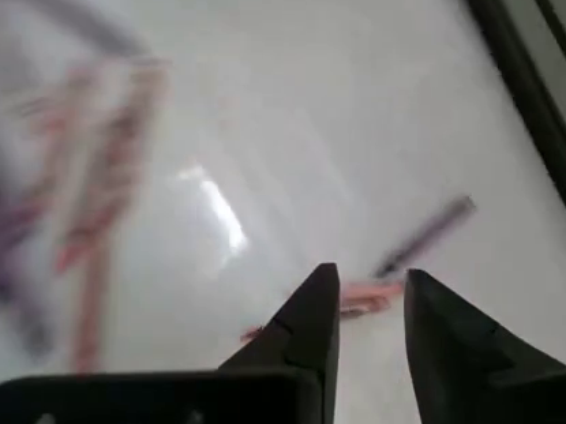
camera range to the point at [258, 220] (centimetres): 26
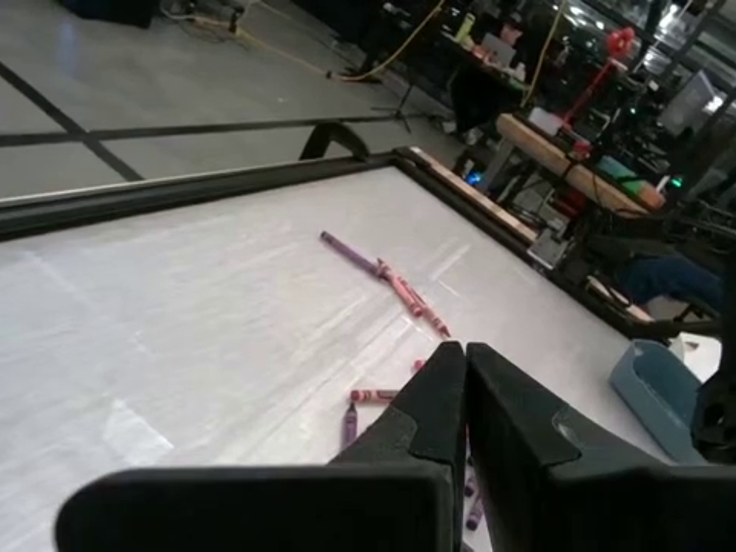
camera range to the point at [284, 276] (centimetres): 48
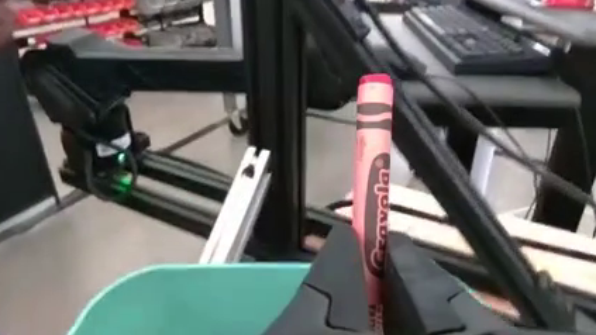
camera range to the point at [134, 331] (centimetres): 25
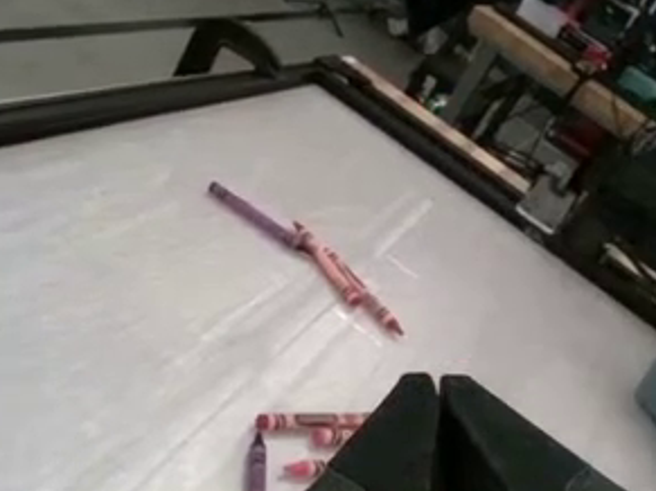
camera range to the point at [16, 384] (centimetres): 34
